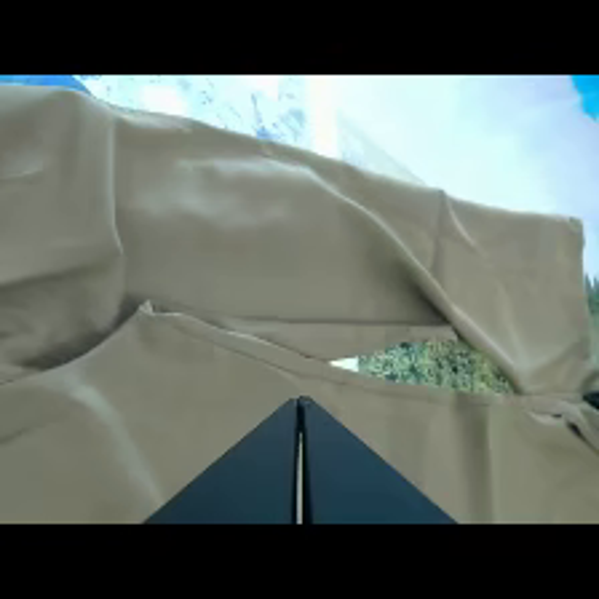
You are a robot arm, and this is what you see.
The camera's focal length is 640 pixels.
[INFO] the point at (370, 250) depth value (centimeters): 57.3
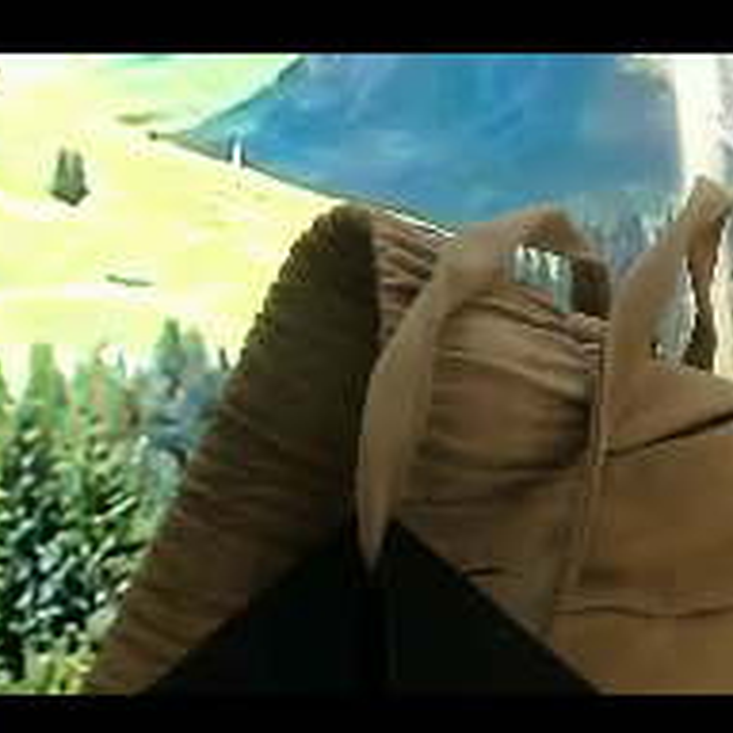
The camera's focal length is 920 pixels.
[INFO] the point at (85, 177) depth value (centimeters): 21.2
